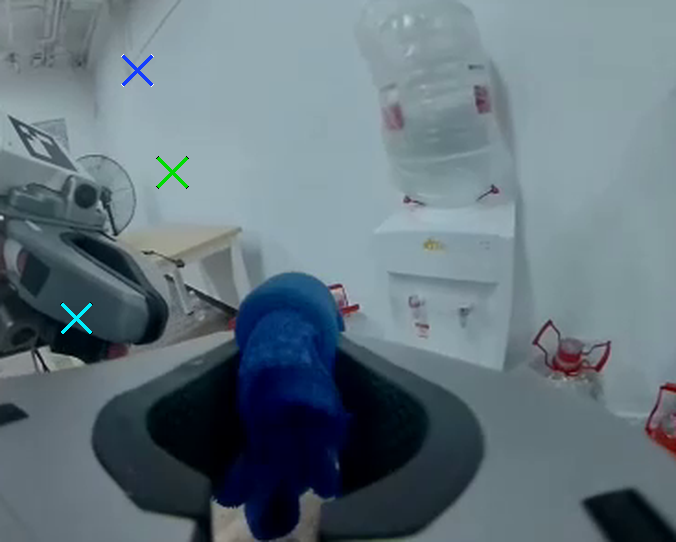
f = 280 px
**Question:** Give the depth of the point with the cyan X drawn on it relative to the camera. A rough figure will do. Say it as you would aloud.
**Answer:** Ten centimetres

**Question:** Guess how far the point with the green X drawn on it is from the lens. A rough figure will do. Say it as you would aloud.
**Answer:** One hundred sixty-eight centimetres

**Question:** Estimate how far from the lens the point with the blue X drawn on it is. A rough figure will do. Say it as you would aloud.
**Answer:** One hundred fifty-two centimetres

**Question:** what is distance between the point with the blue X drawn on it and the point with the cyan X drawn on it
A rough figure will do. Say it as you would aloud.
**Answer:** Two hundred sixty-two centimetres

